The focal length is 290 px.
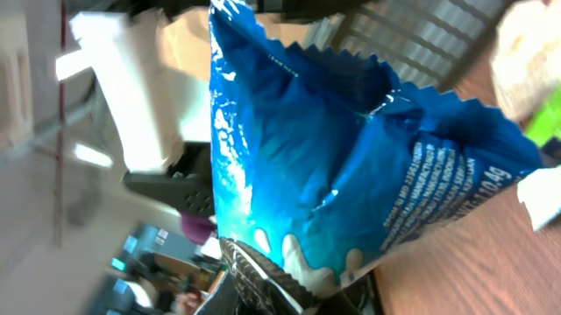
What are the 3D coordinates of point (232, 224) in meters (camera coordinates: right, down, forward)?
(-0.011, 0.016, 0.068)

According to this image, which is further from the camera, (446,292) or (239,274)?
(446,292)

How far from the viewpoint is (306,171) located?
0.201ft

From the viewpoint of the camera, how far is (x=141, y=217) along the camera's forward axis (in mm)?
3836

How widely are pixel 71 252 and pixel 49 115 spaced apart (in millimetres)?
1629

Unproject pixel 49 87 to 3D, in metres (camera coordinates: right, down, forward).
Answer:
(-2.358, -0.706, 2.907)

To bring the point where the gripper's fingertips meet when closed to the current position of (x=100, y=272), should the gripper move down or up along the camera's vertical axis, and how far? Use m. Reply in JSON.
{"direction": "down", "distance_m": 1.375}

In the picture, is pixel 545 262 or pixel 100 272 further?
pixel 100 272

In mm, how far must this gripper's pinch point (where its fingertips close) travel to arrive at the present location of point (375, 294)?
496

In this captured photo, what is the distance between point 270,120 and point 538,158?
60 mm

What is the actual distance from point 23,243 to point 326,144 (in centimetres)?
443.7

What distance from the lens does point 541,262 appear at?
30.2 centimetres

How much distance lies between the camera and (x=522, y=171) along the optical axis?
0.207ft

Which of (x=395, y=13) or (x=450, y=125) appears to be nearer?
(x=450, y=125)

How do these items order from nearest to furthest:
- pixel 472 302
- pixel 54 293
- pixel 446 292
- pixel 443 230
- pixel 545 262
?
pixel 545 262, pixel 472 302, pixel 446 292, pixel 443 230, pixel 54 293

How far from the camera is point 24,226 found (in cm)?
320.8

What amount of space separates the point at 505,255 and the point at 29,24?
11.507 feet

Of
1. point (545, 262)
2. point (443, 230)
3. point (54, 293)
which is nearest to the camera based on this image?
point (545, 262)

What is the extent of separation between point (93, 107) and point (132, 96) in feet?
12.62

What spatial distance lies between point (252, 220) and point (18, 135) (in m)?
3.73

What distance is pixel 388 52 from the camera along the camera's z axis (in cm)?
49.4

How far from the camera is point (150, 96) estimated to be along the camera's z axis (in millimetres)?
312

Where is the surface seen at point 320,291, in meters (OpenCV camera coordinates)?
(0.009, 0.029, 0.061)

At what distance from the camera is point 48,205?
3434 millimetres

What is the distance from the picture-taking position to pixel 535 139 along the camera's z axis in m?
0.31

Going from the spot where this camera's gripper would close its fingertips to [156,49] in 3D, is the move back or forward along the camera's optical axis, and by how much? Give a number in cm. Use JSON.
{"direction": "forward", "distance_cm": 20.4}

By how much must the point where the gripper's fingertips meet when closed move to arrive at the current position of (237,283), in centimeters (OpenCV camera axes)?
(-0.9, -0.5, -2.8)
